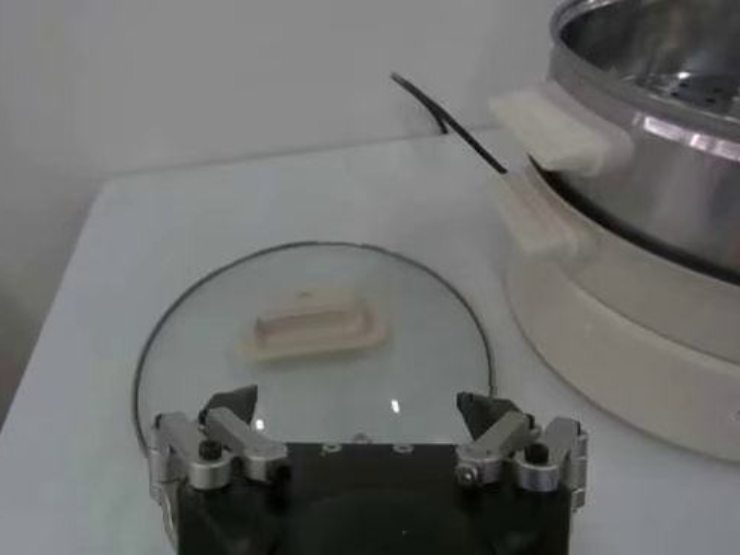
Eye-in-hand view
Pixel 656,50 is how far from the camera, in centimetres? 39.3
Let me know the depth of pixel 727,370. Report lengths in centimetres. 30.0
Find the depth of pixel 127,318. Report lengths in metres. 0.425
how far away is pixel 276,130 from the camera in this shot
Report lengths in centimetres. 60.9
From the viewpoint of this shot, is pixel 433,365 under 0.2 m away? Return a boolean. false
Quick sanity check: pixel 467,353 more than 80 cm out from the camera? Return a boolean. false
